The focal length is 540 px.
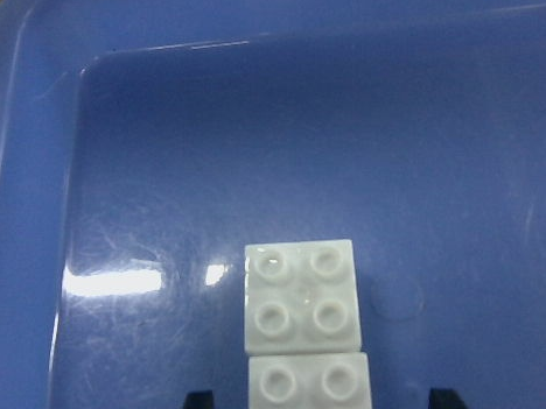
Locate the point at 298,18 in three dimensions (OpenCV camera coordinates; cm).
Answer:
(1.0, -7.5, 22.0)

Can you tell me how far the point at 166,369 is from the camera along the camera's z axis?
0.166 metres

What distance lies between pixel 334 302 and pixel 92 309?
8.0 cm

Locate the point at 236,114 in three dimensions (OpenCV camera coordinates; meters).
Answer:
(-0.014, -0.034, 0.209)

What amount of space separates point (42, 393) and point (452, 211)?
143mm

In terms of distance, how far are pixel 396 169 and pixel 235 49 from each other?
3.30 inches

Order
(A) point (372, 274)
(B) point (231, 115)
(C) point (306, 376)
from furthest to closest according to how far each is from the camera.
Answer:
(B) point (231, 115), (A) point (372, 274), (C) point (306, 376)

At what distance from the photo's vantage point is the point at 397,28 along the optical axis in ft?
0.727

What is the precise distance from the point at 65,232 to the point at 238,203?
0.061 m

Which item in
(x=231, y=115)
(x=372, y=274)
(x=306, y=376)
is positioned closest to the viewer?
(x=306, y=376)

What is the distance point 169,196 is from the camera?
194 mm

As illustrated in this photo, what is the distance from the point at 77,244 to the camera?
0.188 m

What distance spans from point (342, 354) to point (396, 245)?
48 mm

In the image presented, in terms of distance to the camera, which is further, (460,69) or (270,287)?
(460,69)

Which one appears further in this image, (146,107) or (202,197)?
(146,107)

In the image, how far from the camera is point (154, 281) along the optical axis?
0.589 feet

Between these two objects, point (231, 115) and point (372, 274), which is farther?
point (231, 115)

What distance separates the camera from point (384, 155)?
19.5 cm

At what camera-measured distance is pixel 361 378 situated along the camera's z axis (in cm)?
14.2

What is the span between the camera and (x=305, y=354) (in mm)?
147

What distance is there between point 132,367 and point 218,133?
89 millimetres

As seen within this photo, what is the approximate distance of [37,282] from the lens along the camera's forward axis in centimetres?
17.5

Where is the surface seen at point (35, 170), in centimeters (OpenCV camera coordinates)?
(-8.2, -1.2, 18.9)
